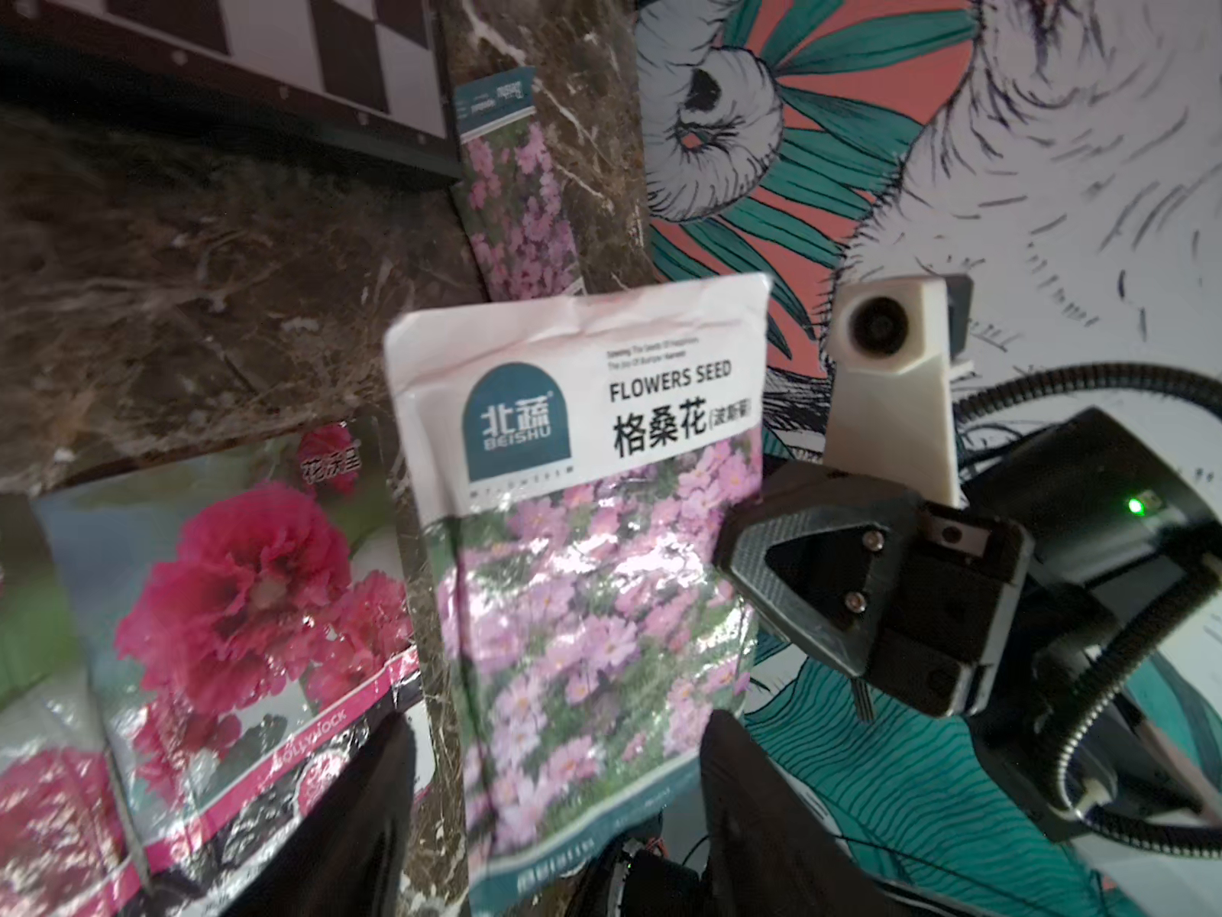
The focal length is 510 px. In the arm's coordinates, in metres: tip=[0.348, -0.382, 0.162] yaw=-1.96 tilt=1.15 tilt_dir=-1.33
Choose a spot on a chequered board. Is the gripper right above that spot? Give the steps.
Chequered board: at (345, 49)
Spot straight below the gripper: (176, 639)
Gap right in the image ≈ 0.027 m
Gap up in the image ≈ 0.194 m
Image right, in the arm's axes = (cos(yaw), sin(yaw)) = (cos(-1.96), sin(-1.96)) = (-0.379, -0.925)
Image up, in the arm's axes = (-sin(yaw), cos(yaw)) = (0.925, -0.379)
Move = gap right * image right + gap up * image up = 0.027 * (-0.379, -0.925) + 0.194 * (0.925, -0.379) = (0.169, -0.099) m
New position = tip + move = (0.348, -0.382) + (0.169, -0.099) = (0.517, -0.481) m
Distance to move = sqrt(0.169^2 + (-0.099)^2) = 0.196 m
Lined up (within 0.02 m)? 0.196 >= 0.02, so no
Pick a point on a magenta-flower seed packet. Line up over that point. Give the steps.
Magenta-flower seed packet: at (579, 409)
Spot straight below the gripper: (176, 639)
Gap right in the image ≈ 0.010 m
Gap up in the image ≈ 0.058 m
Image right, in the arm's axes = (cos(yaw), sin(yaw)) = (cos(-1.96), sin(-1.96)) = (-0.379, -0.925)
Image up, in the arm's axes = (-sin(yaw), cos(yaw)) = (0.925, -0.379)
Move = gap right * image right + gap up * image up = 0.010 * (-0.379, -0.925) + 0.058 * (0.925, -0.379) = (0.050, -0.031) m
New position = tip + move = (0.348, -0.382) + (0.050, -0.031) = (0.398, -0.413) m
Distance to move = sqrt(0.050^2 + (-0.031)^2) = 0.059 m
Lined up already (within 0.02 m)? 0.059 >= 0.02, so no
